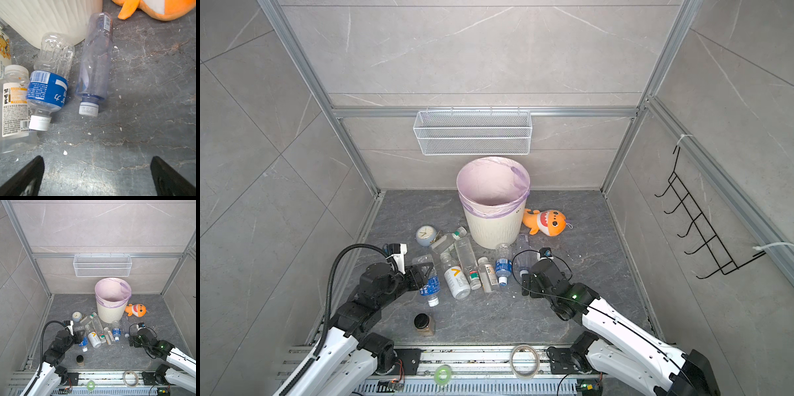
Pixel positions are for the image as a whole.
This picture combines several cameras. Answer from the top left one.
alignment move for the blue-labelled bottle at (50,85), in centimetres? 7.4 cm to the left, 2.6 cm up
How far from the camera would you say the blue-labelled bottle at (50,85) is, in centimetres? 17.5 cm
